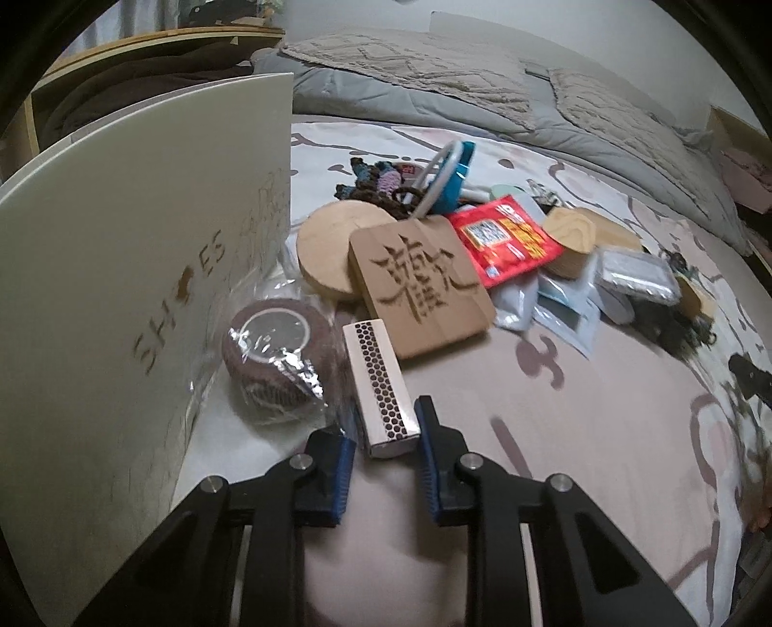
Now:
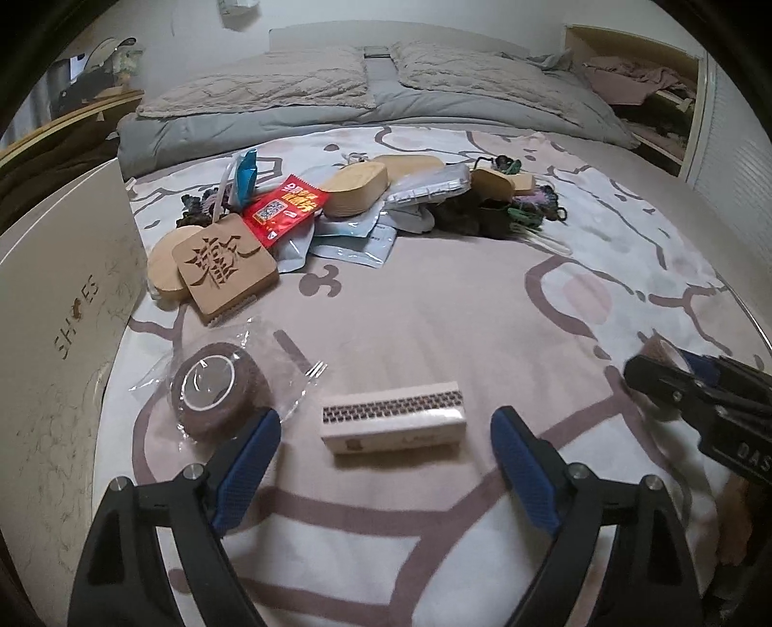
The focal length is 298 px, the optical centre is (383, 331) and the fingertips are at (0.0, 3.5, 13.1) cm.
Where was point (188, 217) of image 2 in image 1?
[366, 191]
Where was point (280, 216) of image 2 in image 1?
[503, 249]
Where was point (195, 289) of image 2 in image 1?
[383, 308]
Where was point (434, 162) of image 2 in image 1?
[633, 242]
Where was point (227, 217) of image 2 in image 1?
[436, 219]
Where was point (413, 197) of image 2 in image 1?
[632, 288]
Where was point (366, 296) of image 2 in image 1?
[593, 402]
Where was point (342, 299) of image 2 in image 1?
[570, 398]
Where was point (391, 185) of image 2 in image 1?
[597, 252]
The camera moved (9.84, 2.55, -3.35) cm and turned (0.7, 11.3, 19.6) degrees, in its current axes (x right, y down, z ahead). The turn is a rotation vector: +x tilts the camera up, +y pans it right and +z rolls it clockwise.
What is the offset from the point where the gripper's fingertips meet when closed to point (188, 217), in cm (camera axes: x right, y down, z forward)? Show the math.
In image 1: (366, 191)
Lens distortion: too large to triangulate
Depth by eye ≈ 21.6 cm
Right of the camera ≈ -17.9 cm
Down from the camera ≈ -10.5 cm
From the fingertips = (right, down, depth) - fingertips = (-17.9, -10.5, 21.6) - (0.0, 3.5, 13.1) = (-17.9, -14.0, 8.5) cm
Would closing now pinch that exact spot? no
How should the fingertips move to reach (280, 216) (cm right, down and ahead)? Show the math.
In image 1: (503, 249)
Lens distortion: too large to triangulate
Depth by eye ≈ 20.8 cm
Right of the camera ≈ -7.9 cm
Down from the camera ≈ -8.9 cm
From the fingertips = (right, down, depth) - fingertips = (-7.9, -8.9, 20.8) - (0.0, 3.5, 13.1) = (-7.9, -12.4, 7.7) cm
Would closing now pinch that exact spot? no
